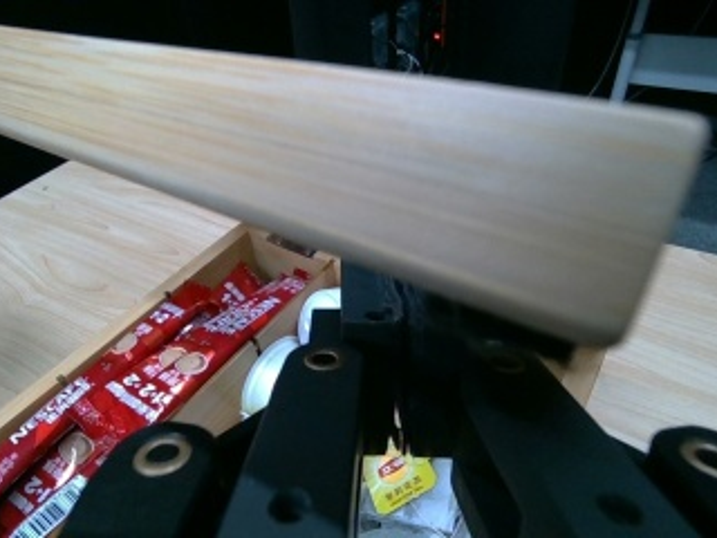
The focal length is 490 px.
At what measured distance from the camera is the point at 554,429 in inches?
2.39

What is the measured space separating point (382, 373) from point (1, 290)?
0.462 m

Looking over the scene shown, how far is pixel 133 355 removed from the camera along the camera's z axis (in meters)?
0.241

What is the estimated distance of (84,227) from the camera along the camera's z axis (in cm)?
47.8

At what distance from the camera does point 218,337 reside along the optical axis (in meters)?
0.247

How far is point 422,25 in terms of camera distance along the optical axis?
1.746 meters

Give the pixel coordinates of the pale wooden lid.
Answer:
(321, 146)

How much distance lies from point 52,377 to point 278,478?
0.788 feet

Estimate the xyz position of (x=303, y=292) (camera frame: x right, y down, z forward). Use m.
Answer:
(-0.032, 0.013, 0.279)

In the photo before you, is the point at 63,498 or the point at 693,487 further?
the point at 63,498

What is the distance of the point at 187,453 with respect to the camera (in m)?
0.056

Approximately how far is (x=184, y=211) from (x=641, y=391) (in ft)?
1.347

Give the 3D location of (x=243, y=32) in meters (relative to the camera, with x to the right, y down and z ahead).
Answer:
(-0.335, -0.685, 1.395)

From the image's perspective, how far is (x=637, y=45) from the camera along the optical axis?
147.0cm

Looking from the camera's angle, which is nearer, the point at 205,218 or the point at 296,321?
the point at 296,321

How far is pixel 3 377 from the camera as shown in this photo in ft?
1.119

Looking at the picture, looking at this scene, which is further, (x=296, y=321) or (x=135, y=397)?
(x=296, y=321)

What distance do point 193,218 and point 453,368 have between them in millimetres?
435
